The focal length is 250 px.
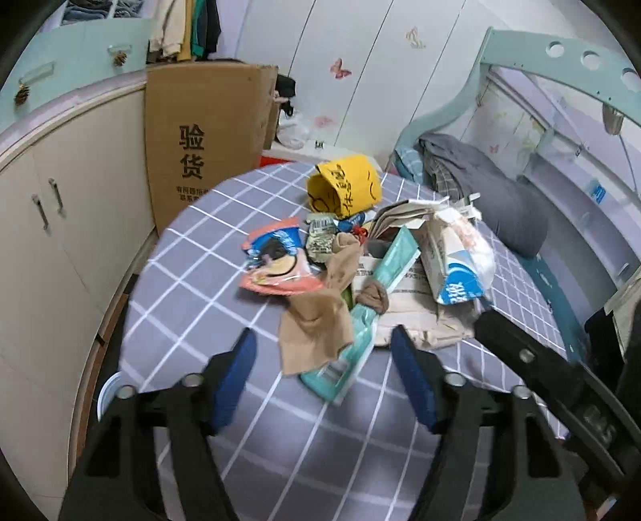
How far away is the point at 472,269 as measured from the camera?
19.1cm

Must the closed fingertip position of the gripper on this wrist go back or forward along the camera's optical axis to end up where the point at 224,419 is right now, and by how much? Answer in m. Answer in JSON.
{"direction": "back", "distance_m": 0.063}

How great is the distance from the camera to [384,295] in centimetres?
16.2

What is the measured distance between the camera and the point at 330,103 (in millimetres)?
1236

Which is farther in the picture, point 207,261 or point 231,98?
point 231,98

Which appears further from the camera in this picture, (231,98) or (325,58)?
(325,58)

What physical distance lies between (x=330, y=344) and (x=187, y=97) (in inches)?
34.72

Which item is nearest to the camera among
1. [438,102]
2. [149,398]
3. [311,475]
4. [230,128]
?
[149,398]

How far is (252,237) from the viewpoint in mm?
216

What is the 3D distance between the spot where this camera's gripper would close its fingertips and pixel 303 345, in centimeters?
3.1

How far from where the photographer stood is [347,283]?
0.570 ft

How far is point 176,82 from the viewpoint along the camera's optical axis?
531 millimetres

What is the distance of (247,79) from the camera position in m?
0.575

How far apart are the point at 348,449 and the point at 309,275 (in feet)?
0.398

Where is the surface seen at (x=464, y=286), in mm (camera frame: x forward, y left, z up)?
(183, -120, -16)

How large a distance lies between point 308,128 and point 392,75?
0.618 meters

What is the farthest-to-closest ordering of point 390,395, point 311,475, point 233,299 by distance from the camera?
1. point 233,299
2. point 390,395
3. point 311,475

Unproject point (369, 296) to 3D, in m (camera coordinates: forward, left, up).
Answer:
(0.162, -0.032, -0.019)

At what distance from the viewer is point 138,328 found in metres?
0.129

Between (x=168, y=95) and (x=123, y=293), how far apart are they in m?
0.800

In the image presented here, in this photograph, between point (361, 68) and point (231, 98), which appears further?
point (361, 68)

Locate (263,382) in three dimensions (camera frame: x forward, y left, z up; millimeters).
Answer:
(135, 35, -70)

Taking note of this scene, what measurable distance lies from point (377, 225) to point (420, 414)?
0.587 feet

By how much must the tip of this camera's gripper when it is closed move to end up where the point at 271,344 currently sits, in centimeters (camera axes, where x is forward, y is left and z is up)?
(2.4, 3.3, -1.5)

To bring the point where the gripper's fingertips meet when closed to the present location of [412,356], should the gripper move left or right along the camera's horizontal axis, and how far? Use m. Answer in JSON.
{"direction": "right", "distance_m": 0.037}

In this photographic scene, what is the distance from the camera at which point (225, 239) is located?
20.8 cm

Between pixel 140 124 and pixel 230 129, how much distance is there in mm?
381
